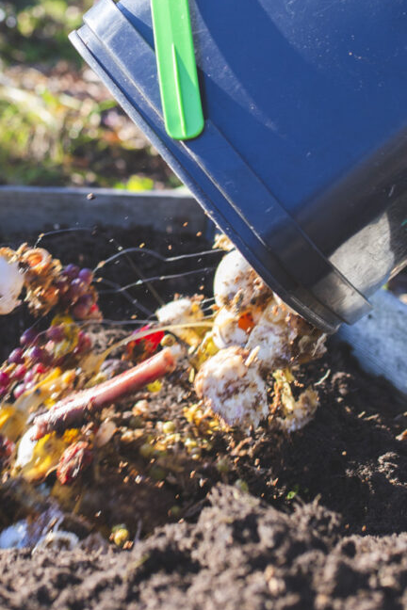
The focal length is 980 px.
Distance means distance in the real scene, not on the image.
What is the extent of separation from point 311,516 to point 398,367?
70 centimetres

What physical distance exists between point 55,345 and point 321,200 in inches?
24.4

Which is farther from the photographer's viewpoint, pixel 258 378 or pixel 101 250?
pixel 101 250

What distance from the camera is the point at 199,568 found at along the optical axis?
1.22m

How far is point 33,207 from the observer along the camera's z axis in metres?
2.27

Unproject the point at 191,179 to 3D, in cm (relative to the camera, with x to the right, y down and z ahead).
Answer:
(-2, -17, 133)

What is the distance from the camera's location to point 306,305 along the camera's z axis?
4.49 ft

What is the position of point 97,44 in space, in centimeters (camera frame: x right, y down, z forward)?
(-15, -37, 136)

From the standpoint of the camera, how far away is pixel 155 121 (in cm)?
133

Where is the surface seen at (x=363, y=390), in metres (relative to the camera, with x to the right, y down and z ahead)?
(0.30, 0.15, 1.92)

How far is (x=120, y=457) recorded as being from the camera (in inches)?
61.5

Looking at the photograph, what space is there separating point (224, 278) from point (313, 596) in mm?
641

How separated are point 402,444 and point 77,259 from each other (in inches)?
31.0

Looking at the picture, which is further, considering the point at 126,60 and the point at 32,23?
the point at 32,23

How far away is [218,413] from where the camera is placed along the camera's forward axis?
1.55 m

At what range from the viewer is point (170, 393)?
5.72 feet

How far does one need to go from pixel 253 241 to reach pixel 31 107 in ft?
6.83

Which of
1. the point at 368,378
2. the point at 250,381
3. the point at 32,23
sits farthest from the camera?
the point at 32,23

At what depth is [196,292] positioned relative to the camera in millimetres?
2096

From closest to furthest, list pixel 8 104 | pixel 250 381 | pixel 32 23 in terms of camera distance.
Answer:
1. pixel 250 381
2. pixel 8 104
3. pixel 32 23

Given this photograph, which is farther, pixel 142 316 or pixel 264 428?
pixel 142 316

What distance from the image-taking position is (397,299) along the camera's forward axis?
199 centimetres

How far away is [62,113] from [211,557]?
2.26 metres
